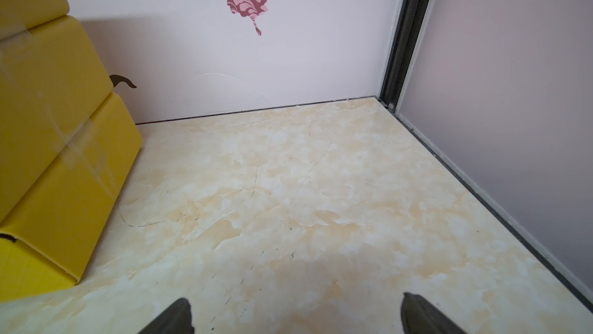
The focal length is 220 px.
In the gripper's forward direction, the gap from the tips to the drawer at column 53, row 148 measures 11cm.
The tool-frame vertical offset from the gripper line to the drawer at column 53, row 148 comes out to 3cm up.
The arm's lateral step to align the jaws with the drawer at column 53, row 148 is 20cm to the left.
